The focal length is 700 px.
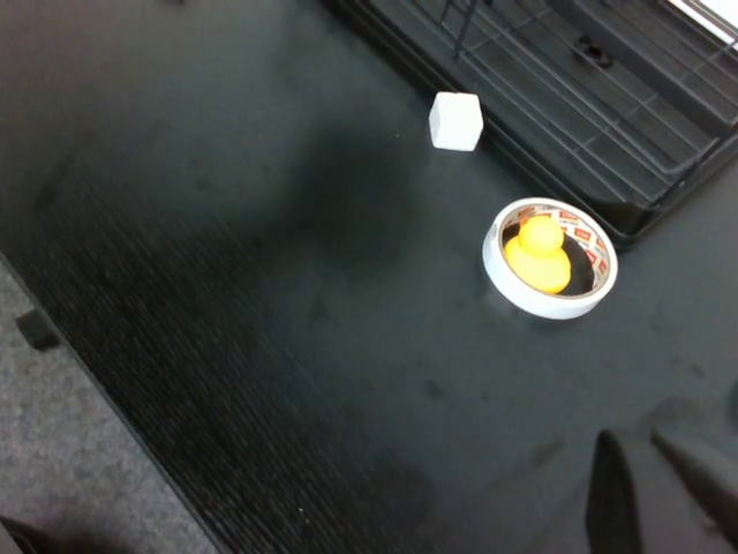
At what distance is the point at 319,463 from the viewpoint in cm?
41.6

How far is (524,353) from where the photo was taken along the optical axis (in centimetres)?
48.7

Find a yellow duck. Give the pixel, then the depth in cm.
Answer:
(537, 255), 49.7 cm

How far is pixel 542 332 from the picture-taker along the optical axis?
0.50 metres

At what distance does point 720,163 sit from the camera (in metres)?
0.62

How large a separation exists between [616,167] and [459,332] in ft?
0.70

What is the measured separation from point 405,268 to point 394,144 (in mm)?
117

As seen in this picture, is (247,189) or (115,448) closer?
(247,189)

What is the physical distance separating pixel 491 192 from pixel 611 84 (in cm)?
18.7

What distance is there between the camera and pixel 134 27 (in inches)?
21.94

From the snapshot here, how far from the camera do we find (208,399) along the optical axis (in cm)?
42.1

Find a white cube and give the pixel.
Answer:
(456, 121)

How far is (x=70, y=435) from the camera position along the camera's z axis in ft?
3.71

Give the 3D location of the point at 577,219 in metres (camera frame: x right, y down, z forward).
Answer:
(0.161, -0.056, 0.540)

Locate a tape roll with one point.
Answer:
[529,298]

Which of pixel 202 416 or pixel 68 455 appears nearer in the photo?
pixel 202 416

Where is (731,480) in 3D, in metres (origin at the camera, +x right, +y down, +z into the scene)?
(0.051, 0.026, 0.098)

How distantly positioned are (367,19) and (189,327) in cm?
33.8

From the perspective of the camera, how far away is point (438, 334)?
1.570 ft
